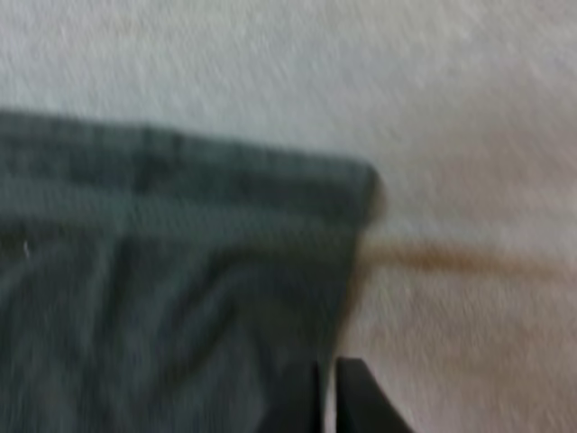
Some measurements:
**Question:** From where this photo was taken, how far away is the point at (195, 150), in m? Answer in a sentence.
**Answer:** From where the picture was taken, the point at (195, 150) is about 0.352 metres away.

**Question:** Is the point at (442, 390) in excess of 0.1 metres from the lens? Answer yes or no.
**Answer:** yes

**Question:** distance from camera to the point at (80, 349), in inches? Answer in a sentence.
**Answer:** In this image, the depth of the point at (80, 349) is roughly 13.2 inches.

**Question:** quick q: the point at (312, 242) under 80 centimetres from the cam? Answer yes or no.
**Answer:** yes

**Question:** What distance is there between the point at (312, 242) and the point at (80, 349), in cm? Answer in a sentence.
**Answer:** The direct distance between the point at (312, 242) and the point at (80, 349) works out to 15.4 centimetres.

